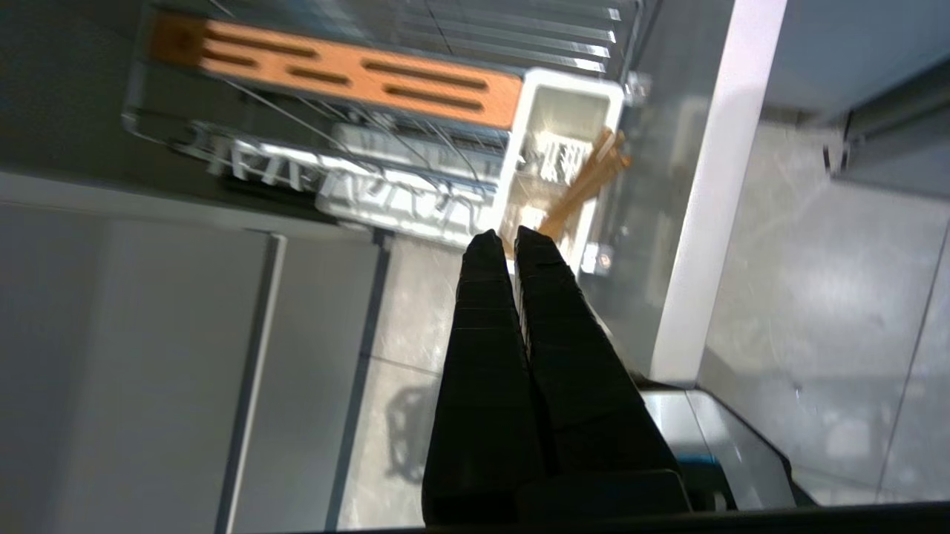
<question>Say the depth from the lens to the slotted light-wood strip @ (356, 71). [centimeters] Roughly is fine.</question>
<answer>40</answer>
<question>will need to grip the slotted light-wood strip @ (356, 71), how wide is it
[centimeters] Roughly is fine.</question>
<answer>4</answer>
